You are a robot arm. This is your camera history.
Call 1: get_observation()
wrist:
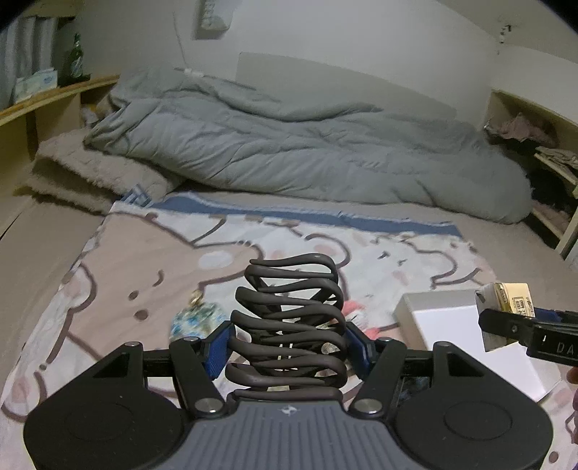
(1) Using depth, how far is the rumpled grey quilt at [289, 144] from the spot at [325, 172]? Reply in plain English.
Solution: Straight line: 14.9 centimetres.
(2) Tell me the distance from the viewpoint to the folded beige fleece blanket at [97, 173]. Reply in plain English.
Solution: The depth is 51.6 centimetres.
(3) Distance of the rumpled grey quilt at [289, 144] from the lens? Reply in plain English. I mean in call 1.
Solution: Its depth is about 78.0 centimetres.
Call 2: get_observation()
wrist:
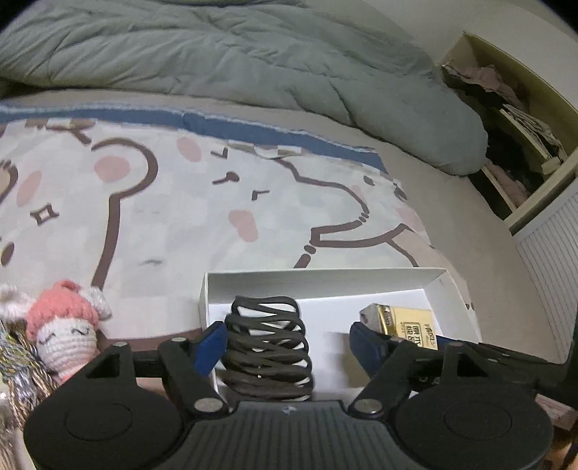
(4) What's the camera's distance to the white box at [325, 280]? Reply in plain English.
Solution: Roughly 24.9 centimetres.
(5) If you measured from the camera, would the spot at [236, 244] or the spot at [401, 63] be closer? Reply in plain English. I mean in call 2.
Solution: The spot at [236, 244] is the nearer one.
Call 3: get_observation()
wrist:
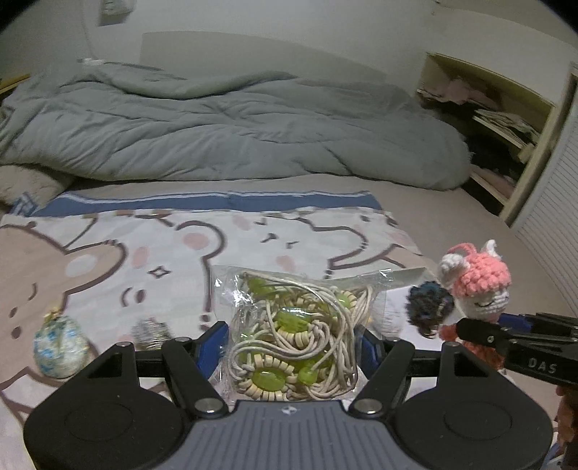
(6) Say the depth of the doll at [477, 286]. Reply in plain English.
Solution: Depth: 16.1 centimetres.
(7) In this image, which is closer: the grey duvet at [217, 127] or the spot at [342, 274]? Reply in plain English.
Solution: Should be the spot at [342, 274].
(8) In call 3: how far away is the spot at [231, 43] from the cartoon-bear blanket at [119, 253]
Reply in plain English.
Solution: The distance is about 98.4 centimetres.
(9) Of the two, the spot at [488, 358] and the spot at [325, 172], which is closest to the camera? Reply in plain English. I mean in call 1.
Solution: I'd say the spot at [488, 358].
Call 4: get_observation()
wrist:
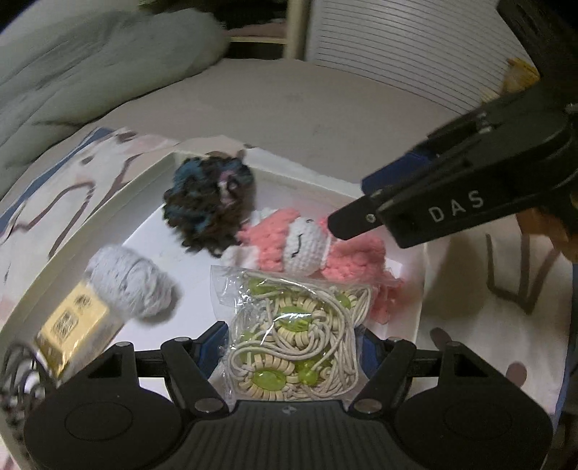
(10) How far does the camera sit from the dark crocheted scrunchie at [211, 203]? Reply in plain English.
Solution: It's 21.3 centimetres away.
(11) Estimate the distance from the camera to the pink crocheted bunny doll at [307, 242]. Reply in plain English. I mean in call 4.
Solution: 19.5 centimetres from the camera.
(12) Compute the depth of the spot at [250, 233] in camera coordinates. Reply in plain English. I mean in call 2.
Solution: It's about 28.6 centimetres away.
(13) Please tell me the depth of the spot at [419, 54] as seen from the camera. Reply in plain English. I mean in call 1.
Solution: Looks like 91.8 centimetres.
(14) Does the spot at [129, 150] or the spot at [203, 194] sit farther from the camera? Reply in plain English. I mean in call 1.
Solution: The spot at [203, 194] is more distant.
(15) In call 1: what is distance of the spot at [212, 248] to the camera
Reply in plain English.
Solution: It's 51.3 centimetres away.
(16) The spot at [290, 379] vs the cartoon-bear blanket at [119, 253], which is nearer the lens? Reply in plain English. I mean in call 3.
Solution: the spot at [290, 379]
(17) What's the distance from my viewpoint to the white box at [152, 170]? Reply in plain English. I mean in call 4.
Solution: Looks like 24.7 centimetres.
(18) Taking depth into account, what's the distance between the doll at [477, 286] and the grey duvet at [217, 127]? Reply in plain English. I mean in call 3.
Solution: I get 74.2 centimetres.
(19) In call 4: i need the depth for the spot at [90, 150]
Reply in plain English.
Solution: Roughly 33.1 centimetres from the viewpoint.
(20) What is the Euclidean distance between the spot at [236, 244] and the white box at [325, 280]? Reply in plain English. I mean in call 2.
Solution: 9.6 centimetres
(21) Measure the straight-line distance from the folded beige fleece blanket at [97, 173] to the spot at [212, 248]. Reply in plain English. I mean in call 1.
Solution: Estimated: 37.6 centimetres.
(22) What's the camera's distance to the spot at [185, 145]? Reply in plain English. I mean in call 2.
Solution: Somewhere near 30.5 centimetres.
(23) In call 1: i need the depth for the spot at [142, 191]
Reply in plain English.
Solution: The depth is 57.4 centimetres.
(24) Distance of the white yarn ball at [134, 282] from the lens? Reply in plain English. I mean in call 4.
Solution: The depth is 16.7 centimetres.
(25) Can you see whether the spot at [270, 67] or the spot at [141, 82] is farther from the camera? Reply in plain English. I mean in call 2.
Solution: Looks like the spot at [270, 67].
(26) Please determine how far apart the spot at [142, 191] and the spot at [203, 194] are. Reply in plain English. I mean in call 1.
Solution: My estimate is 18.2 centimetres.
